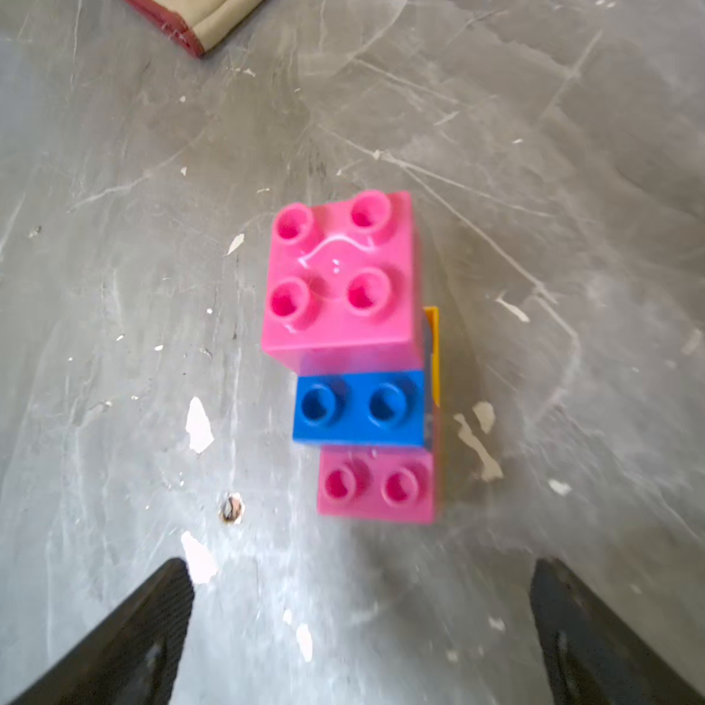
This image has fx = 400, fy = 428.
Quick one: gripper-relative move to the pink square brick seen at (x=343, y=316), all three components? Answer: 0.3 centimeters left, 5.9 centimeters up and 1.0 centimeters forward.
